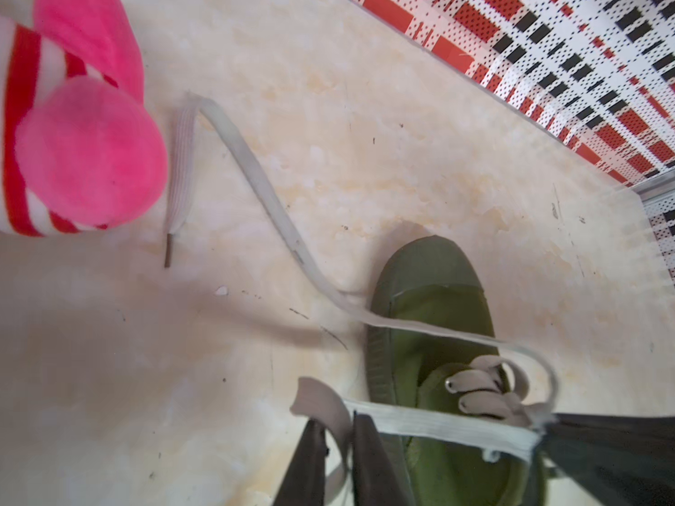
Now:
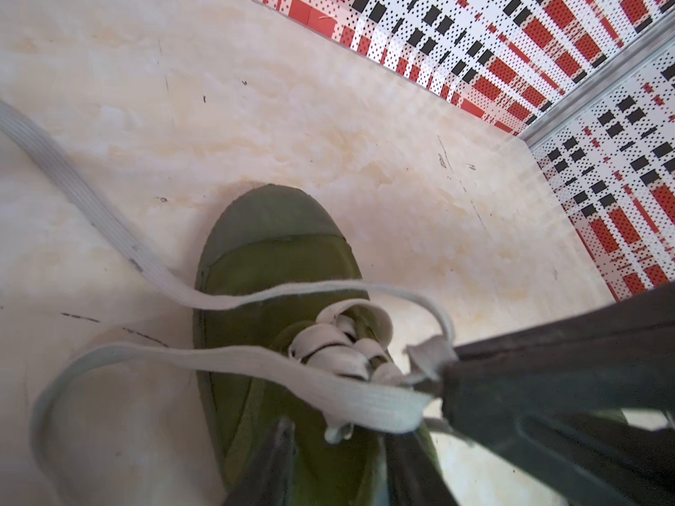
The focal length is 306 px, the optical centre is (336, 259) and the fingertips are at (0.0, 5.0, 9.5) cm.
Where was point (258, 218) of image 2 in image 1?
[427, 264]
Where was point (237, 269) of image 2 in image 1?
[412, 305]
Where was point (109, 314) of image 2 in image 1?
[314, 314]
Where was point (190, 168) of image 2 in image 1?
[363, 202]
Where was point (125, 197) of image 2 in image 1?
[323, 223]
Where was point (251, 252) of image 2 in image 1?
[421, 293]
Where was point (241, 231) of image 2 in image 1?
[415, 274]
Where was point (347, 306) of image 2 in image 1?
[498, 361]
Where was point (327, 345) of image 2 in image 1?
[483, 389]
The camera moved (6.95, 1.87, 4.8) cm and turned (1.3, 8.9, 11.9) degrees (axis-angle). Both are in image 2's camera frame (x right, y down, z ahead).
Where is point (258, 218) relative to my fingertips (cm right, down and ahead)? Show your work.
In image 1: (427, 264)
Lens distortion: small
Without the rotation = (427, 264) rotated by (-1.3, -8.9, -11.9) degrees = (377, 257)
Parallax in x = 377 - 258 = 119 px
Pixels from centre = 377 - 336 = 41 px
Depth = (focal length * move right - pixels from centre * move ahead) / parallax = (306 * 6.95 - 41 * 4.8) / 119 = (2126.7 - 196.8) / 119 = 1929.9 / 119 = 16.2 cm
Right of the camera = (x - centre x) * depth / focal length = (258 - 336) * 16.2 / 306 = -4.1 cm
Down from the camera = (y - centre y) * depth / focal length = (218 - 259) * 16.2 / 306 = -2.2 cm
Offset = (right, down, depth) - fingertips = (-4.1, -2.2, 16.2) - (0.0, 5.0, 9.5) = (-4.1, -7.2, 6.7) cm
If I closed now, would that point be between the fingertips? no
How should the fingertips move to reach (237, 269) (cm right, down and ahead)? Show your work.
In image 1: (412, 305)
Lens distortion: small
Without the rotation = (412, 305) rotated by (-1.3, -8.9, -11.9) degrees = (372, 299)
Parallax in x = 372 - 237 = 135 px
Pixels from centre = 372 - 336 = 36 px
Depth = (focal length * move right - pixels from centre * move ahead) / parallax = (306 * 6.95 - 36 * 4.8) / 135 = (2126.7 - 172.8) / 135 = 1953.9 / 135 = 14.5 cm
Right of the camera = (x - centre x) * depth / focal length = (237 - 336) * 14.5 / 306 = -4.7 cm
Down from the camera = (y - centre y) * depth / focal length = (269 - 259) * 14.5 / 306 = 0.5 cm
Offset = (right, down, depth) - fingertips = (-4.7, 0.5, 14.5) - (0.0, 5.0, 9.5) = (-4.7, -4.5, 5.0) cm
If I closed now, would that point be between the fingertips? no
